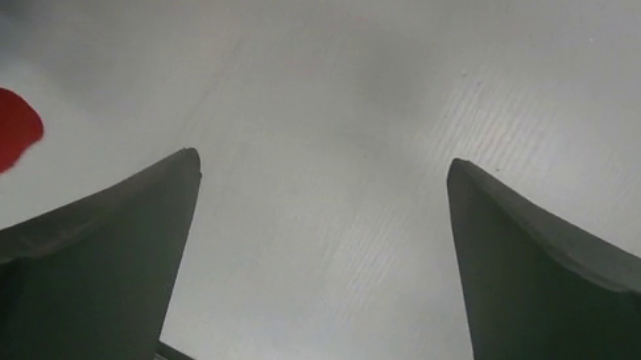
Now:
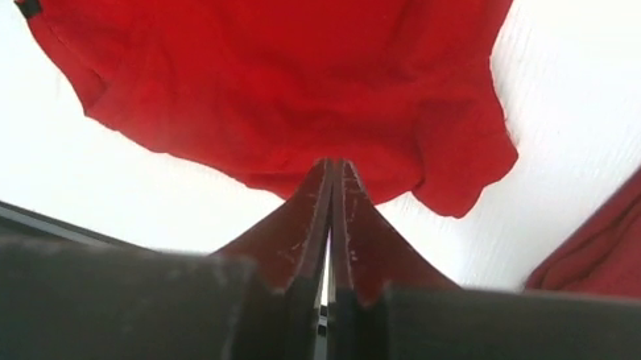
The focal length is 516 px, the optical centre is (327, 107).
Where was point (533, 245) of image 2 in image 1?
out of view
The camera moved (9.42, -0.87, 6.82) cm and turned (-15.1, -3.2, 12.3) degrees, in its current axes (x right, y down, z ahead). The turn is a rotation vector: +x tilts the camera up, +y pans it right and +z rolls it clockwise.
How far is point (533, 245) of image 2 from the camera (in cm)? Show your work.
Same point in image 1: out of view, so can't triangulate
Depth ≈ 35.5 cm
